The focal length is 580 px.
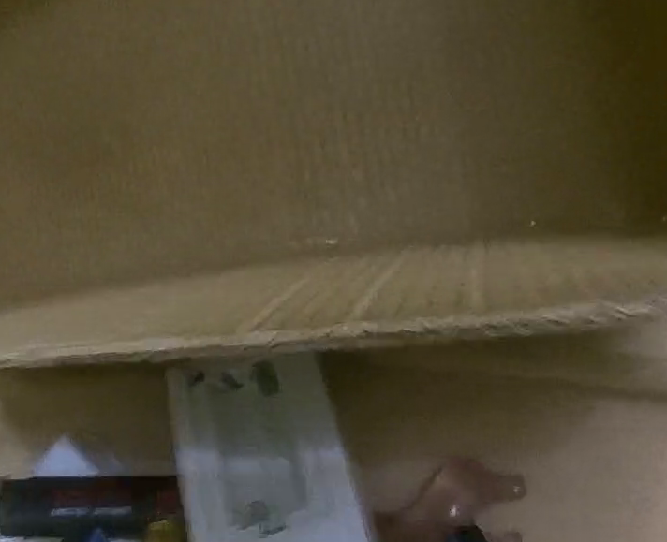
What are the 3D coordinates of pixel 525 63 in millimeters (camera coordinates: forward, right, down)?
(152, 55, -61)

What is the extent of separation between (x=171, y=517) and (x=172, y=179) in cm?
10.9

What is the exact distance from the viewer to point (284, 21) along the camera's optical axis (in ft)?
0.564

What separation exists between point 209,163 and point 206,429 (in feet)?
0.281

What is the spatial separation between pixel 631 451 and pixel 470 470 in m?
0.046

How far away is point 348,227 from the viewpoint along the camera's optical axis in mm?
170

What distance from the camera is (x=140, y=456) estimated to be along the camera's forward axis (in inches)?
6.86

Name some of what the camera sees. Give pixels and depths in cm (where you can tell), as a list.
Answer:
- black tube (85, 502): 14.9 cm
- open cardboard box (376, 300)

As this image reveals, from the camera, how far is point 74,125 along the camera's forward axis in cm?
19.7

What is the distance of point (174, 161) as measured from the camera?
187mm

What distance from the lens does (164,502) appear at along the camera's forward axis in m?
0.152

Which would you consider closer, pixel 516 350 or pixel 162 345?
pixel 162 345

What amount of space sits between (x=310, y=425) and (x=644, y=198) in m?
0.112

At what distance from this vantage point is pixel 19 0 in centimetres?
19.8

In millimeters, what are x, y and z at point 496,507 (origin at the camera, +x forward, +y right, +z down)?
(141, 45, 61)

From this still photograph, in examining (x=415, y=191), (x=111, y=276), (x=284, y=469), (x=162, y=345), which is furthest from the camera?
(x=111, y=276)

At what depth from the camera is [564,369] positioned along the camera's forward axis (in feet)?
0.480
